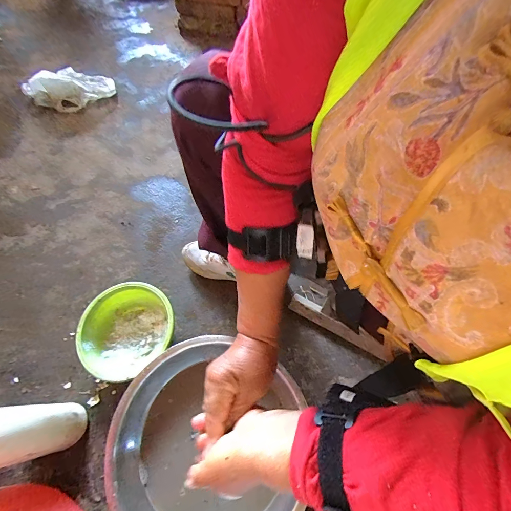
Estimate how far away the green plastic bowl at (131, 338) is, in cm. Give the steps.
Opposite edges: (125, 282), (124, 382)
True size ≈ 21.2 cm
Size in the image = √((125 − 124)² + (382 − 282)²) = 100 px
Focal length ≈ 290 px
Depth = focal length × true size ÷ size in the image = 290 × 21.2 ÷ 100 = 61.5 cm
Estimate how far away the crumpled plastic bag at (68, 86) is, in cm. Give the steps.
Opposite edges: (21, 89), (116, 89)
True size ≈ 31.1 cm
Size in the image = 116 − 21 = 95 px
Depth = focal length × true size ÷ size in the image = 290 × 31.1 ÷ 95 = 94.9 cm
